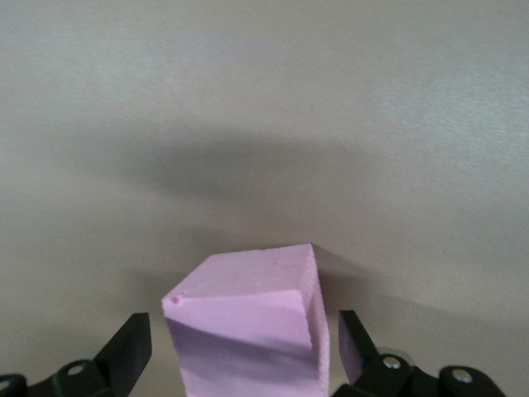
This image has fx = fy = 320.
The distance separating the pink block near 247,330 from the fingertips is 0.039 meters.
